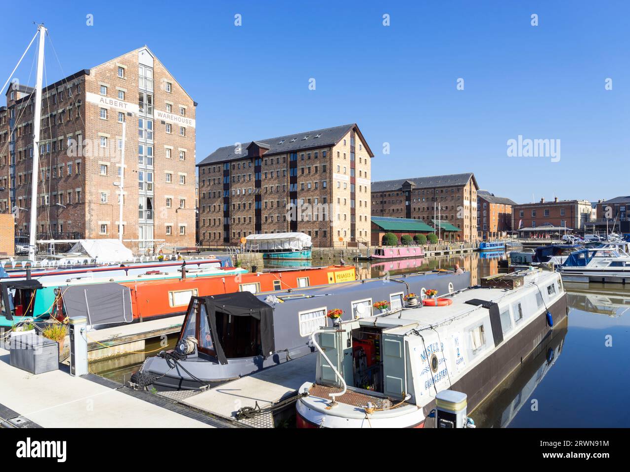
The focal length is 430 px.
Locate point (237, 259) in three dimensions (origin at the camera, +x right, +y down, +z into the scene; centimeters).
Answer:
(-997, 309, 5457)

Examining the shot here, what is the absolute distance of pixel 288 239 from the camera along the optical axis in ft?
213

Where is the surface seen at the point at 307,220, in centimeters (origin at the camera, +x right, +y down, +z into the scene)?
(-131, -250, 7062)

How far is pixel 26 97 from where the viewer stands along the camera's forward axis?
2197 inches

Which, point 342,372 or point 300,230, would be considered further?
point 300,230

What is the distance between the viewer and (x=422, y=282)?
19604mm

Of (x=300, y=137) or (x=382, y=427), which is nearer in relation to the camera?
(x=382, y=427)

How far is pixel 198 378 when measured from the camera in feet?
36.2

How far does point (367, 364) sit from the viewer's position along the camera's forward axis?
386 inches

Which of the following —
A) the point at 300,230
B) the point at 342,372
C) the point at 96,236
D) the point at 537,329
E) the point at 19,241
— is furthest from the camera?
the point at 300,230

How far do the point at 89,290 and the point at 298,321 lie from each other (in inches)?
364

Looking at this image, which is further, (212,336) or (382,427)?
(212,336)

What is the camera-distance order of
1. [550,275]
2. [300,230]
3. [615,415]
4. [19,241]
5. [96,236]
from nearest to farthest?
[615,415]
[550,275]
[96,236]
[19,241]
[300,230]

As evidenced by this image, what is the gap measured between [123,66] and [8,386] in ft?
149

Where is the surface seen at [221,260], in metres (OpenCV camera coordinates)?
(-8.25, 2.15, 37.33)

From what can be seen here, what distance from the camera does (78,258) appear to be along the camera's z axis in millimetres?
31766

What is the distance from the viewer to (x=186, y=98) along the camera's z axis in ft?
177

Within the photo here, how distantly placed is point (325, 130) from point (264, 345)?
64.9m

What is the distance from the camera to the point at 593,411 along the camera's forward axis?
11.4m

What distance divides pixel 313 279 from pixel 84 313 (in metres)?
10.8

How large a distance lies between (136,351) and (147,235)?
36.3m

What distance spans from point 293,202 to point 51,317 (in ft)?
187

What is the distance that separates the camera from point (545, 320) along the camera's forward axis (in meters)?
18.4
